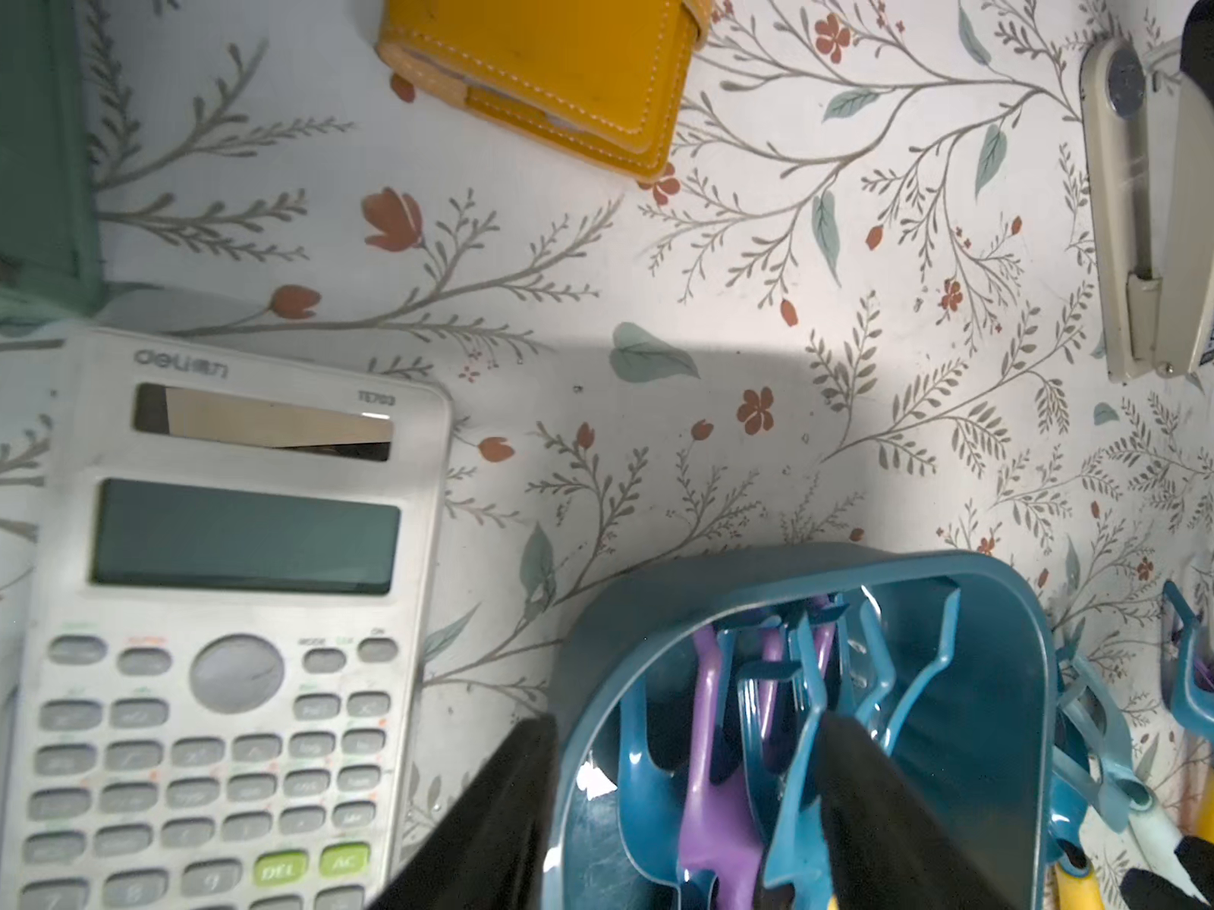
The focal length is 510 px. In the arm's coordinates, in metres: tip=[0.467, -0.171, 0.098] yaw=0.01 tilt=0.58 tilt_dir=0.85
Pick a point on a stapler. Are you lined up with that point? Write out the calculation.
Stapler: at (1164, 305)
Spot straight below the gripper: (585, 610)
Gap right in the picture ≈ 0.272 m
Gap up in the picture ≈ 0.107 m
Picture right, in the arm's axes = (cos(yaw), sin(yaw)) = (cos(0.01), sin(0.01)) = (1.000, 0.010)
Picture up, in the arm's axes = (-sin(yaw), cos(yaw)) = (-0.010, 1.000)
Move = gap right × picture right + gap up × picture up = 0.272 × (1.000, 0.010) + 0.107 × (-0.010, 1.000) = (0.271, 0.110) m
Target = tip + move = (0.467, -0.171) + (0.271, 0.110) = (0.738, -0.061) m
Distance to move = √(0.271² + 0.110²) = 0.292 m
Lined up (within 0.02 m)? 0.292 ≥ 0.02, so no
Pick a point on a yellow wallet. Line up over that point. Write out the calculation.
Yellow wallet: at (572, 70)
Spot straight below the gripper: (585, 610)
Gap right in the picture ≈ -0.007 m
Gap up in the picture ≈ 0.145 m
Picture right, in the arm's axes = (cos(yaw), sin(yaw)) = (cos(0.01), sin(0.01)) = (1.000, 0.010)
Picture up, in the arm's axes = (-sin(yaw), cos(yaw)) = (-0.010, 1.000)
Move = gap right × picture right + gap up × picture up = -0.007 × (1.000, 0.010) + 0.145 × (-0.010, 1.000) = (-0.008, 0.145) m
Target = tip + move = (0.467, -0.171) + (-0.008, 0.145) = (0.459, -0.026) m
Distance to move = √((-0.008)² + 0.145²) = 0.145 m
Lined up before moving (within 0.02 m)? 0.145 ≥ 0.02, so no
